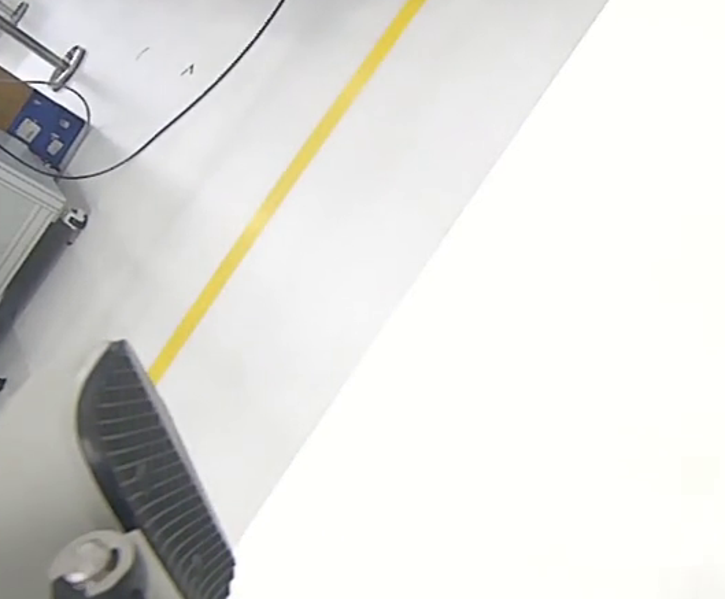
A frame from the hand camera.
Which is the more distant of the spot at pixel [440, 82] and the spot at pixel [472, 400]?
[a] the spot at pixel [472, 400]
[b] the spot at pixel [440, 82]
b
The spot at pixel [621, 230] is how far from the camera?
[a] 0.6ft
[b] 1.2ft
b
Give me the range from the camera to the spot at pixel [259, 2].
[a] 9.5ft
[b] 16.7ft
a
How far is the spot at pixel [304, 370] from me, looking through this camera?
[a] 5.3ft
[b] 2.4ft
a
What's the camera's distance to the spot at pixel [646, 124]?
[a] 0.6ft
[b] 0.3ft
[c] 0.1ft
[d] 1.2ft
d
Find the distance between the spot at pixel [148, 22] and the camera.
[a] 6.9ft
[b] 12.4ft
b
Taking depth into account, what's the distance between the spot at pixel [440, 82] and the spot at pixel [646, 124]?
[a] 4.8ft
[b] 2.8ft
a
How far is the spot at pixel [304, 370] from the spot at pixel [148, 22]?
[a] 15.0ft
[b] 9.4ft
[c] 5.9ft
b
